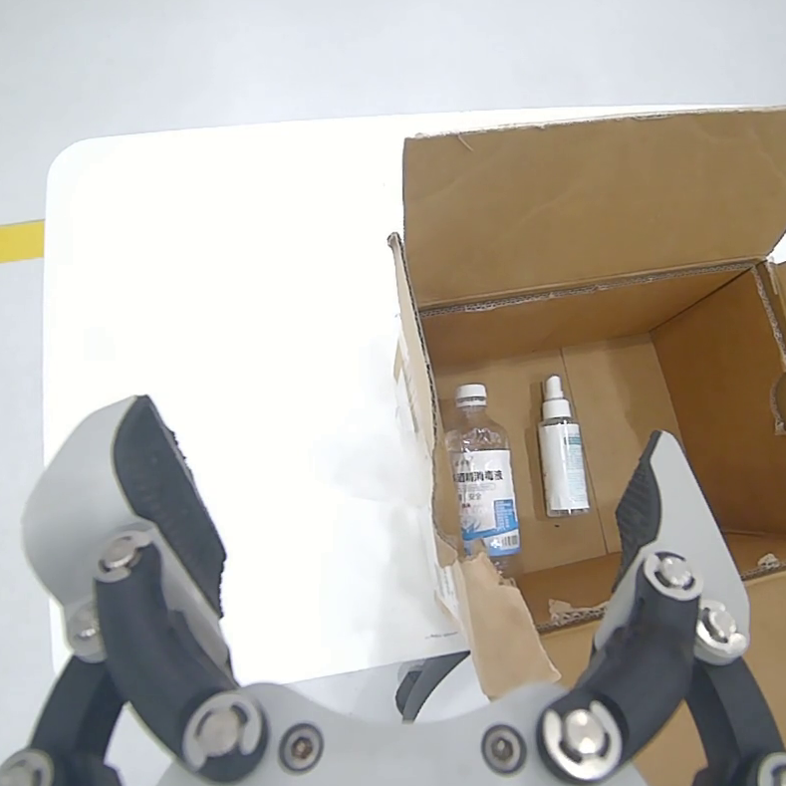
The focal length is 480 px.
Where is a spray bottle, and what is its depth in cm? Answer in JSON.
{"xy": [562, 466], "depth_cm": 45.6}
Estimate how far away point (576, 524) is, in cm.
48.1
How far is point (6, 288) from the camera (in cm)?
109.5
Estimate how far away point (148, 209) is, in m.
0.508
